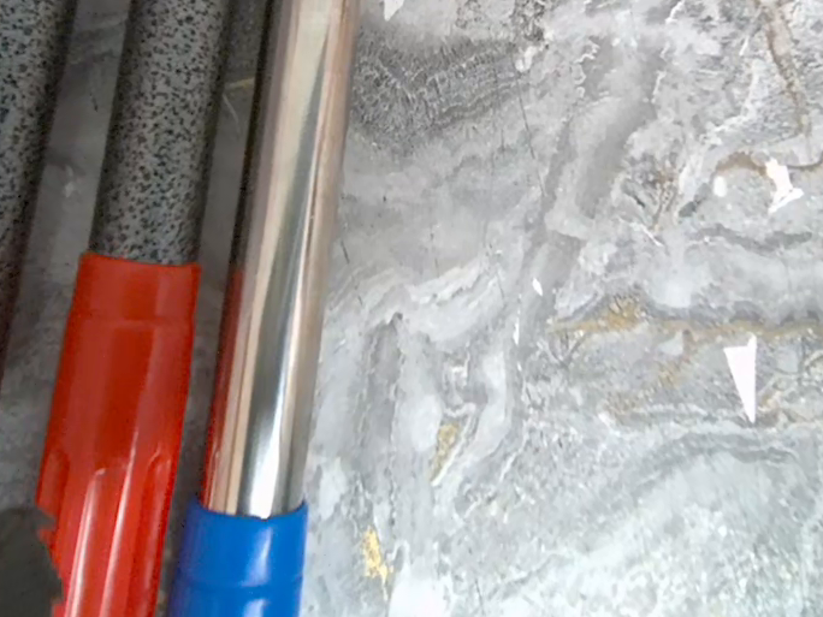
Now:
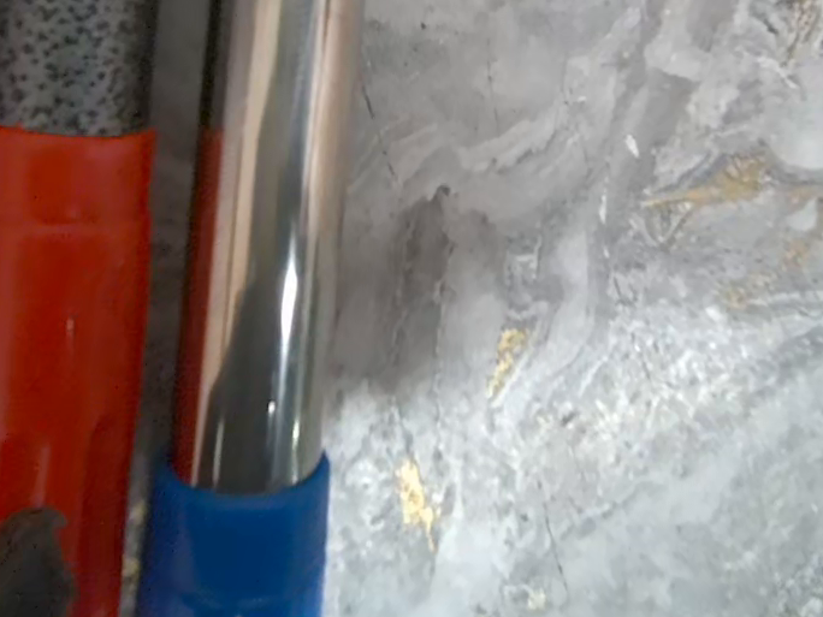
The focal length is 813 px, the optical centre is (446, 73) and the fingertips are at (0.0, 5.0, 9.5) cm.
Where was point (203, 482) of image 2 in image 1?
[223, 508]
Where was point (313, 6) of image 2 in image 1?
[306, 183]
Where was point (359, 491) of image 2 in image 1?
[331, 547]
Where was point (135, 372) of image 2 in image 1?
[178, 436]
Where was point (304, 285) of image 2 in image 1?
[295, 368]
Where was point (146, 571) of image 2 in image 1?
[177, 576]
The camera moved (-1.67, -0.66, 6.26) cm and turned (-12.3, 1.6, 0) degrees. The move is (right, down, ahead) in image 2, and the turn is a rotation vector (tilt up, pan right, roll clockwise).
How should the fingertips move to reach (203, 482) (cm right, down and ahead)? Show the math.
In image 1: (223, 508)
Lens distortion: small
Without the rotation = (223, 508) rotated by (12.3, -1.6, 0) degrees = (218, 306)
Disparity in y = 306 − 482 = -176 px
Pixels from centre = 306 − 73 = 233 px
Depth = (focal length × move down − pixels from centre × move ahead) ÷ disparity = (813 × (-0.66) − 233 × 6.26) ÷ (-176) = (-536.58 − 1458.58) ÷ (-176) = -1995.16 ÷ (-176) = 11.3 cm
Right of the camera ≈ -3.4 cm
Down from the camera ≈ 5.4 cm
Offset = (right, down, depth) − fingertips = (-3.4, 5.4, 11.3) − (0.0, 5.0, 9.5) = (-3.4, 0.4, 1.8) cm
Between the fingers? no
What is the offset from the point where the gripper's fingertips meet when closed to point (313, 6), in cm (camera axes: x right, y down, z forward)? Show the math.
In image 1: (306, 183)
Lens distortion: small
Without the rotation = (306, 183) rotated by (12.3, -1.6, 0) degrees = (283, 8)
Disparity in x = 283 − 313 = -30 px
Pixels from centre = 283 − 446 = -163 px
Depth = (focal length × move right − pixels from centre × move ahead) ÷ disparity = (813 × (-1.67) − (-163) × 6.26) ÷ (-30) = (-1357.71 − (-1020.38)) ÷ (-30) = -337.33 ÷ (-30) = 11.2 cm
Right of the camera = (x − centre x) × depth ÷ focal length = (313 − 446) × 11.2 ÷ 813 = -1.8 cm
Down from the camera = (y − centre y) × depth ÷ focal length = (6 − 73) × 11.2 ÷ 813 = -0.9 cm
Offset = (right, down, depth) − fingertips = (-1.8, -0.9, 11.2) − (0.0, 5.0, 9.5) = (-1.8, -5.9, 1.7) cm
Between the fingers? no
